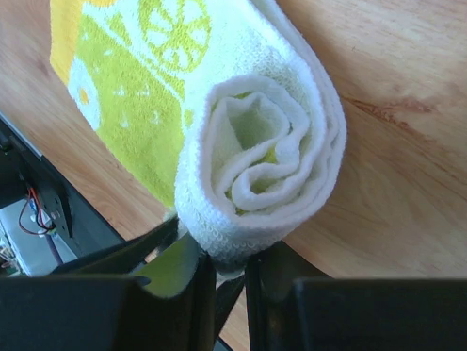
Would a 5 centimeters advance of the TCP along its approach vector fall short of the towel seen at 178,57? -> No.
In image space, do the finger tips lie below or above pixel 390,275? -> Above.
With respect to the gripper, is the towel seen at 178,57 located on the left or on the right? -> Left.
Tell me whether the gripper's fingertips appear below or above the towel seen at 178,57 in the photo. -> Below.
